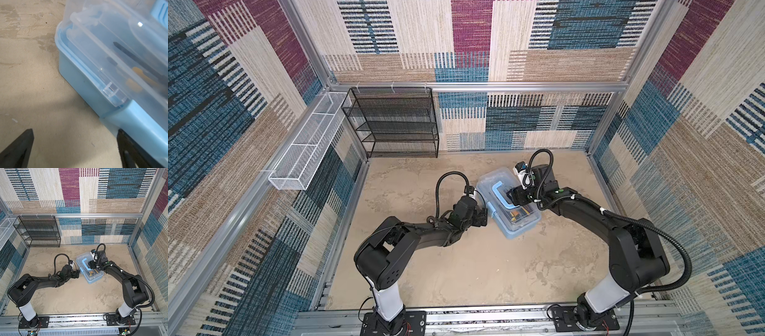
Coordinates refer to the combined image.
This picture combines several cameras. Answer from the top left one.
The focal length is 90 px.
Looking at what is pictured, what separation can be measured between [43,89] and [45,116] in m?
0.042

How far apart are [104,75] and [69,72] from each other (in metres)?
0.059

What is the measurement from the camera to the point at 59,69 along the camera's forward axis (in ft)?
0.512

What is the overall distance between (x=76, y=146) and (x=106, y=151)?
4.7cm

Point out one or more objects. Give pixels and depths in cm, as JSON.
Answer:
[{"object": "blue latch", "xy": [139, 126], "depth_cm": 8.5}]

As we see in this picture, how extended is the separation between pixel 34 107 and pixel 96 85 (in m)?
0.103

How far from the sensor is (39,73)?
16.1cm

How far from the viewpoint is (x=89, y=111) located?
16.2 centimetres

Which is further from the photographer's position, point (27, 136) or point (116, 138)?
point (116, 138)

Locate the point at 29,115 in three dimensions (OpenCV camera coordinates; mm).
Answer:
(-81, 44, 133)

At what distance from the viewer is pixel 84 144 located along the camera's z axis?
0.464 feet

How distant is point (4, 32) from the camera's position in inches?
6.76

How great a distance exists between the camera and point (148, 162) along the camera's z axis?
0.063 metres

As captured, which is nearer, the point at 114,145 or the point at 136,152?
the point at 136,152

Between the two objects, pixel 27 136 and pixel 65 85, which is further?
pixel 65 85

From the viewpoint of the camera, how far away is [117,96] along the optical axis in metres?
0.094

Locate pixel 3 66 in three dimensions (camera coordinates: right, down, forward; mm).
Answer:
(-137, -28, 147)

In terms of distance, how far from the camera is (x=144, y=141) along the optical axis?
90 millimetres
